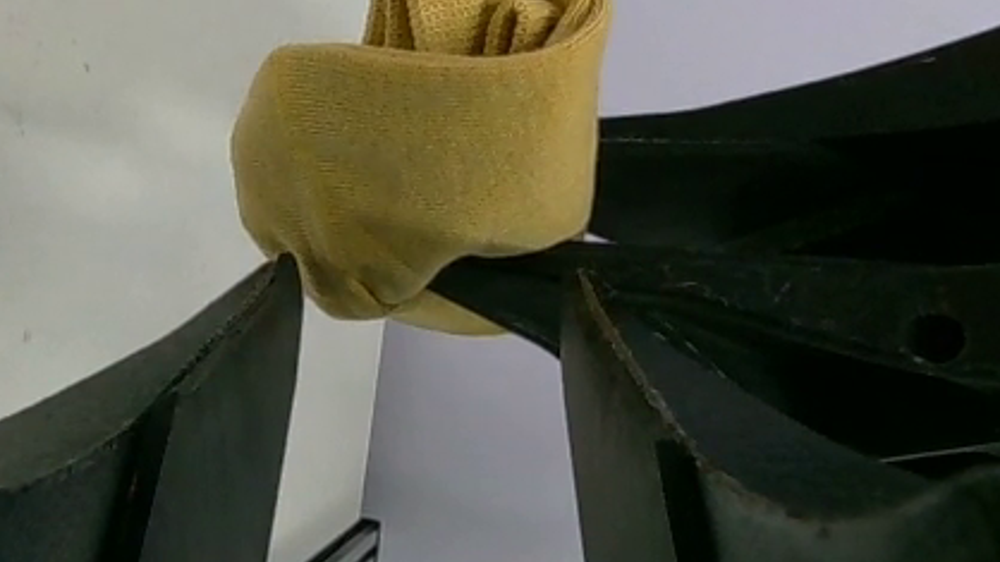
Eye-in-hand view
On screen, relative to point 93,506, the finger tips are higher.
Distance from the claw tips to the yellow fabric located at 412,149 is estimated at 1 in.
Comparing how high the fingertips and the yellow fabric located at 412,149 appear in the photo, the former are lower.
